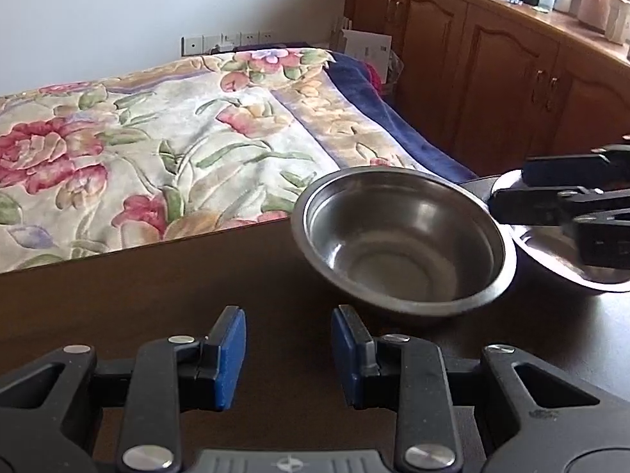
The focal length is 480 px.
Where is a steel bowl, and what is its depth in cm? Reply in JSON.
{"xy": [406, 241], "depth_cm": 31.1}
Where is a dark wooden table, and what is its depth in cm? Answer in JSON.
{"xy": [45, 308], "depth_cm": 25.1}
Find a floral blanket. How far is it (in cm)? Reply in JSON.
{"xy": [64, 161], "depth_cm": 85.2}
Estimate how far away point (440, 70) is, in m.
1.646
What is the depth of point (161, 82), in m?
1.140
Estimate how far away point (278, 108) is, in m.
1.083
